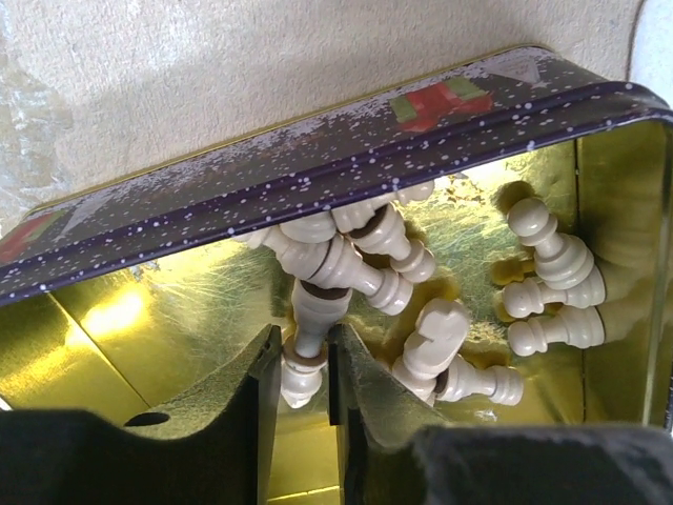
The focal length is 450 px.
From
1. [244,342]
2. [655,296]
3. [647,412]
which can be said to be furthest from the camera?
[244,342]

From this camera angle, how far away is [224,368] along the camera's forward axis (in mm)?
103

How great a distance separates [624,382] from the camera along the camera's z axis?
0.13m

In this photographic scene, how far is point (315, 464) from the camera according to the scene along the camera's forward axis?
0.21 meters

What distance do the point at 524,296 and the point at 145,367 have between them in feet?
0.45

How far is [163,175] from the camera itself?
0.400 feet

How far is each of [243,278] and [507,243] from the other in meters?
0.08

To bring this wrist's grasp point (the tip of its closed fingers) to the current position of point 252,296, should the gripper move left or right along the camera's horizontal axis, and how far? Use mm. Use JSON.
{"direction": "left", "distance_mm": 20}

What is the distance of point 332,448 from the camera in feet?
0.66

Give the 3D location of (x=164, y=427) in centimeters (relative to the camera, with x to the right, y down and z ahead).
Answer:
(-2.5, 2.5, 6.4)

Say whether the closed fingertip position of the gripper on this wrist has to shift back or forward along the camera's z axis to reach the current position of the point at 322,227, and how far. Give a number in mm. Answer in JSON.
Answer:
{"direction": "back", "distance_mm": 31}

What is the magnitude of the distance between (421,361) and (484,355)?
0.111 ft

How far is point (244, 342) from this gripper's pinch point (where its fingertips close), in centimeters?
3.0

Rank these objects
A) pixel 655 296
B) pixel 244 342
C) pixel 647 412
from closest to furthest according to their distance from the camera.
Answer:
pixel 655 296 < pixel 647 412 < pixel 244 342

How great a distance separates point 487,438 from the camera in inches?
1.30

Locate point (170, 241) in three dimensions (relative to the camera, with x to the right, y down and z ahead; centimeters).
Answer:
(-3.0, -0.2, 8.3)

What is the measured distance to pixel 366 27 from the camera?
11.1cm

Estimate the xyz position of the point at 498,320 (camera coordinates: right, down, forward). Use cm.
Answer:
(5.6, 2.3, 15.6)

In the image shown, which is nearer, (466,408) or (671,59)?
(671,59)

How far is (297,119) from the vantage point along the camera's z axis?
0.401ft

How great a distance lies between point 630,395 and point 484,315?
47 millimetres

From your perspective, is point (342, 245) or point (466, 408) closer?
point (342, 245)

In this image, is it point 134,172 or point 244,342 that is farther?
point 244,342

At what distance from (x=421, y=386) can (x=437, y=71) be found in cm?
9.8

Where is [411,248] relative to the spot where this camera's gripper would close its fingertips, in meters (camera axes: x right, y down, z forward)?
(0.031, -0.027, -0.014)

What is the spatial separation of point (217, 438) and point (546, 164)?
111 mm

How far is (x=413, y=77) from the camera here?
0.384 ft
